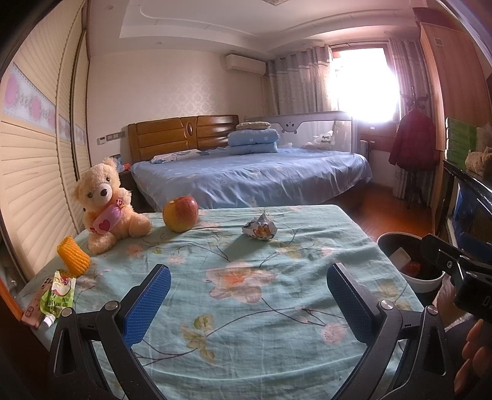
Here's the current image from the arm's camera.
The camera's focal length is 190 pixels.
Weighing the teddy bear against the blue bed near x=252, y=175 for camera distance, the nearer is the teddy bear.
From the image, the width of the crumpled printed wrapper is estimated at 6 cm.
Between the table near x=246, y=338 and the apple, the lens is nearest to the table.
